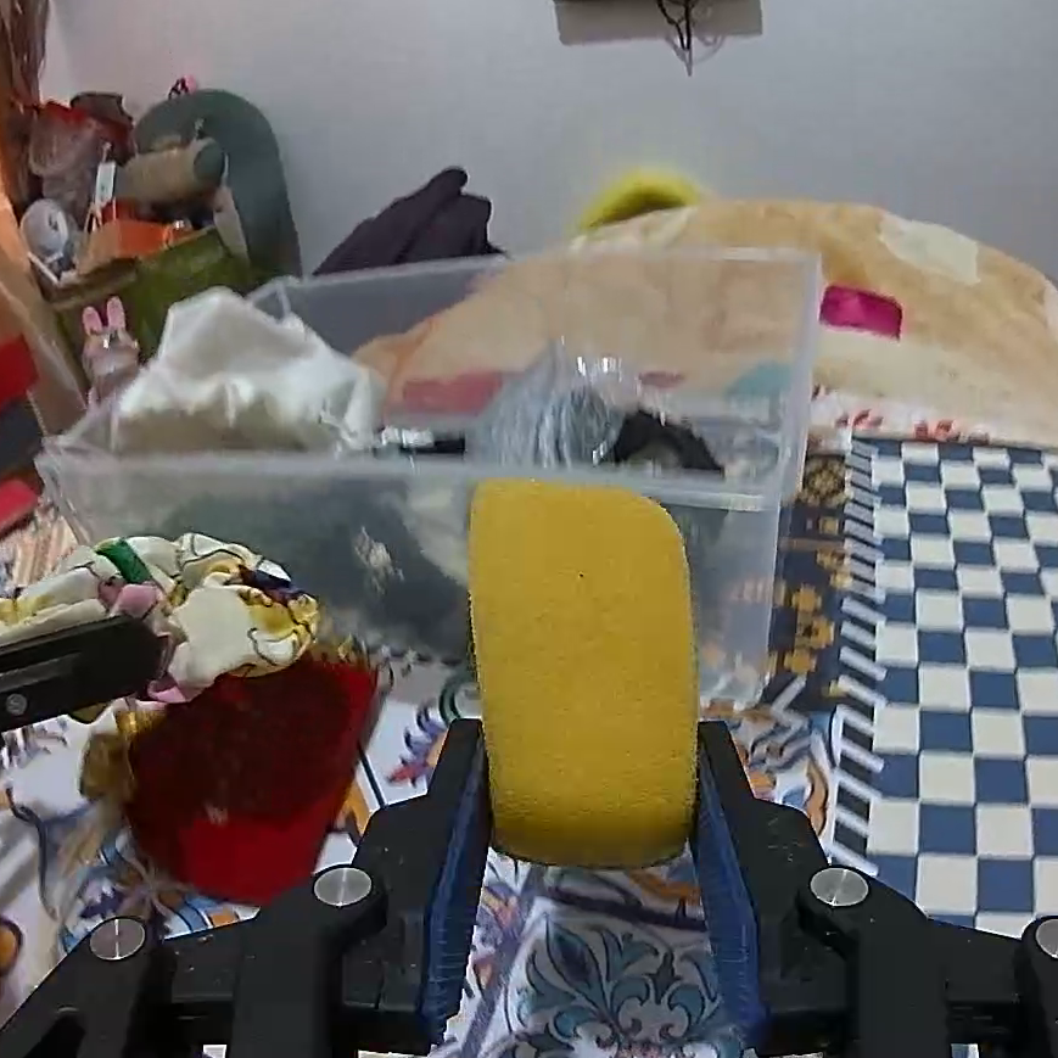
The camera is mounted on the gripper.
Operator: Does the red velvet pouch located at <236, 778> sit sideways between the yellow sponge located at <577, 656> and the image's right edge?
Robot: no
Operator: Suppose the frame gets spun around a half turn. Would the red velvet pouch located at <236, 778> then be to the right or left of the yellow sponge located at <577, 656>?
Robot: right
Operator: Comparing closeness to the camera, which of these claims is a mistake: the red velvet pouch located at <236, 778> is nearer or the yellow sponge located at <577, 656> is nearer?
Robot: the red velvet pouch is nearer
